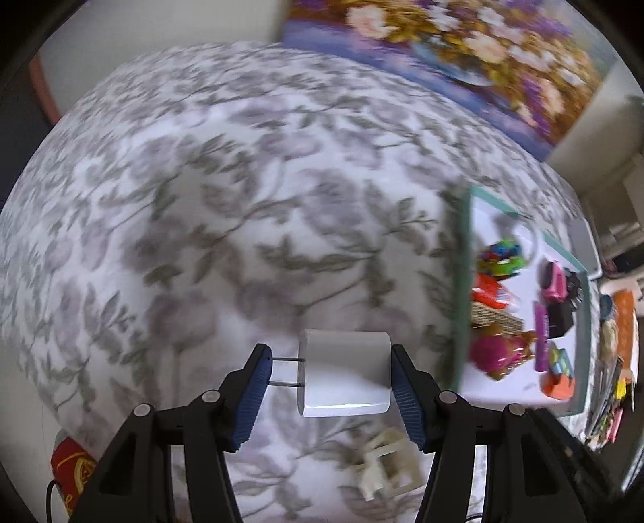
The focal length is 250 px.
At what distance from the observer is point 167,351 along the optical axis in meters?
0.16

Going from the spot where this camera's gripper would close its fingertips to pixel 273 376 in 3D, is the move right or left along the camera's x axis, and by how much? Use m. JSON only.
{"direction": "left", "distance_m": 0.038}

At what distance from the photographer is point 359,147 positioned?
0.781 feet

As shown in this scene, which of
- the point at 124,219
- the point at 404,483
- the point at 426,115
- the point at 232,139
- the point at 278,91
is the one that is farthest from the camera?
the point at 426,115

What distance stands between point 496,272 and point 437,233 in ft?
0.23

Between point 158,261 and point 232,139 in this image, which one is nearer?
point 158,261

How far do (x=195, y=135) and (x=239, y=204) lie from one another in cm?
12.3

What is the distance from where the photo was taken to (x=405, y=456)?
0.525ft

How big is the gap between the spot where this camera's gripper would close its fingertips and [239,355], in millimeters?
74

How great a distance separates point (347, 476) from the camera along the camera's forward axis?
15.0cm

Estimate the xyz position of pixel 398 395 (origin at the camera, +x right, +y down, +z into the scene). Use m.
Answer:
(0.032, 0.049, 0.098)

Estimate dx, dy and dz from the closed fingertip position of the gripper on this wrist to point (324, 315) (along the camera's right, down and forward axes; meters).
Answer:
(-0.001, -0.011, 0.054)

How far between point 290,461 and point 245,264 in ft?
0.51

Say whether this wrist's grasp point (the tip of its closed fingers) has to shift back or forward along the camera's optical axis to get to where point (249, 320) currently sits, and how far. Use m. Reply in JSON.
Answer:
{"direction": "forward", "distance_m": 0.044}

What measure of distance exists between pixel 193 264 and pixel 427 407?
0.610ft

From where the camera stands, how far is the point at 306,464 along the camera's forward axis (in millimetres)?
149

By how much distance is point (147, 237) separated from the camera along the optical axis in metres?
0.18

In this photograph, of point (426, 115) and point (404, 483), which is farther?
point (426, 115)

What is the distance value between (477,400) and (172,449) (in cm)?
26.8

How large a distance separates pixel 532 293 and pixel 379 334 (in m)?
0.25

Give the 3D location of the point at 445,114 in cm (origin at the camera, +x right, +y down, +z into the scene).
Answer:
(19.2, -27.1, 29.6)

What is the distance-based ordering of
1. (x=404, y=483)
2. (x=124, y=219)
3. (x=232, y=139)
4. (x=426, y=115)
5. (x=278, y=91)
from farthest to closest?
1. (x=426, y=115)
2. (x=278, y=91)
3. (x=232, y=139)
4. (x=124, y=219)
5. (x=404, y=483)

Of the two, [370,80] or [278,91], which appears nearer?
[278,91]

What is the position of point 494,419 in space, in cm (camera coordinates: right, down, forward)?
(6.0, 4.9, 6.3)

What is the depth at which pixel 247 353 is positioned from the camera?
0.17 m

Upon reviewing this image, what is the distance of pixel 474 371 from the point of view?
0.617 feet

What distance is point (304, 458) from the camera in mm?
150
